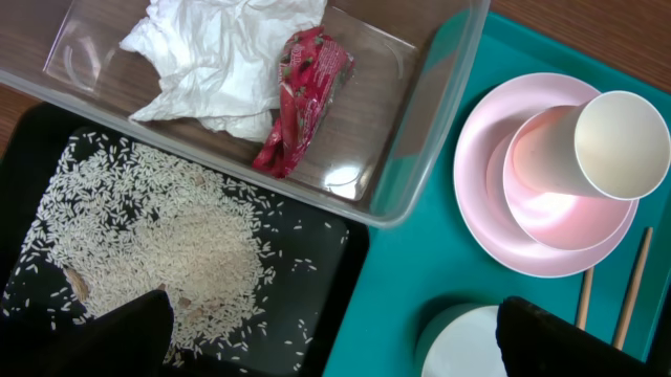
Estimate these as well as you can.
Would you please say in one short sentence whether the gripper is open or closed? The gripper is open.
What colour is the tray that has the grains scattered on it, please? Black
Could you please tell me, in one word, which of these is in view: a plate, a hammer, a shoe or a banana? Plate
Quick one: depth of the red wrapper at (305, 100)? 24.8cm.
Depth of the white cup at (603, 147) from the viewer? Around 26.1cm.
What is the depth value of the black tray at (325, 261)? That's 30.3cm.
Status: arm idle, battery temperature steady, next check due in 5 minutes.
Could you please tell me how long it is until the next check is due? 5 minutes
